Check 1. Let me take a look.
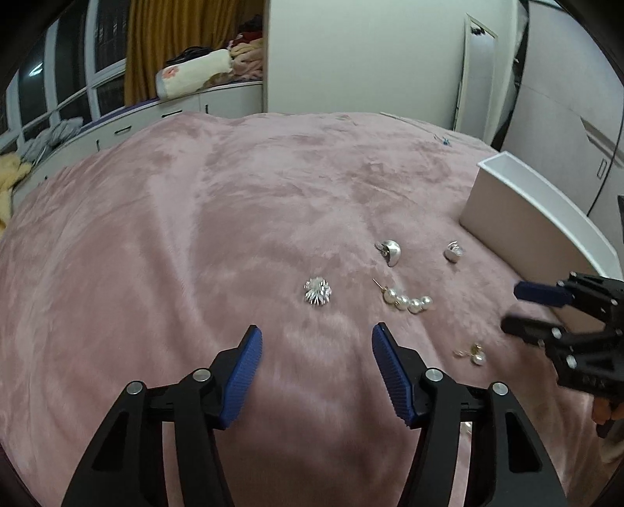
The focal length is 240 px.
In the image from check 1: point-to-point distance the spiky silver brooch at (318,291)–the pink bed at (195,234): 13 cm.
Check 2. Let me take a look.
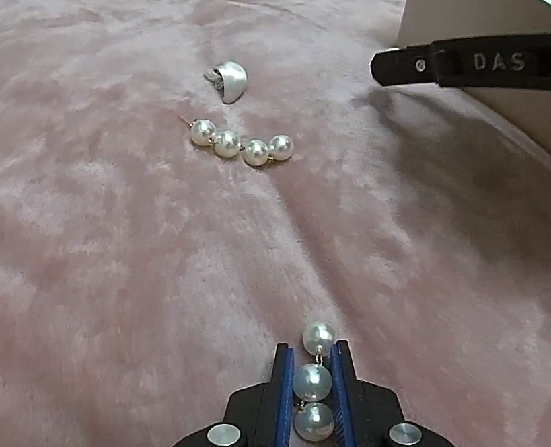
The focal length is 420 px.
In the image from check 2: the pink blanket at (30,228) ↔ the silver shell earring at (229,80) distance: 13 cm.
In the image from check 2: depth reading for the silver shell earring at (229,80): 21 cm.
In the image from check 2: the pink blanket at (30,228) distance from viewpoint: 13 cm.
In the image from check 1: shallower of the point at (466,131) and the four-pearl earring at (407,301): The four-pearl earring at (407,301).
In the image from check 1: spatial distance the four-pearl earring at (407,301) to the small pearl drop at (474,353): 8 cm.
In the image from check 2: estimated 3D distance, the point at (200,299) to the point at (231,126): 10 cm.
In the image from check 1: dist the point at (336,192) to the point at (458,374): 23 cm.
